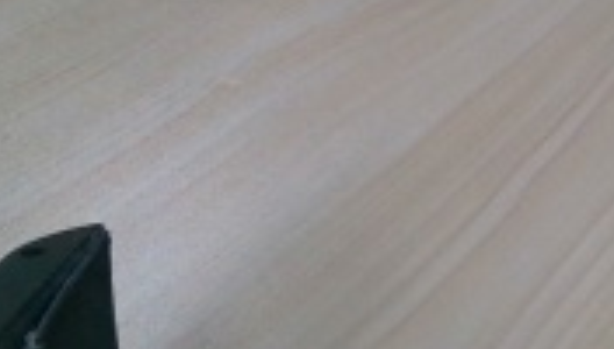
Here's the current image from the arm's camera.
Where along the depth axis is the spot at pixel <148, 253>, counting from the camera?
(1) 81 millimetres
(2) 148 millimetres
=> 2
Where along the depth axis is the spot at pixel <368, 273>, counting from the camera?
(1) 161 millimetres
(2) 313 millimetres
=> 1
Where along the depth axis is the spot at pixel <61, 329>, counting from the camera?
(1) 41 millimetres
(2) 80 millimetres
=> 2
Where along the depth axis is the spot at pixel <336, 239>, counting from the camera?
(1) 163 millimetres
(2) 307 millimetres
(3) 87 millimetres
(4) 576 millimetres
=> 1
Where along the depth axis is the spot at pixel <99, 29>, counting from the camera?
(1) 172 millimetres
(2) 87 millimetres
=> 1
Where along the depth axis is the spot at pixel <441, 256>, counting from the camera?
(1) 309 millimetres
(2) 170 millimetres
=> 2
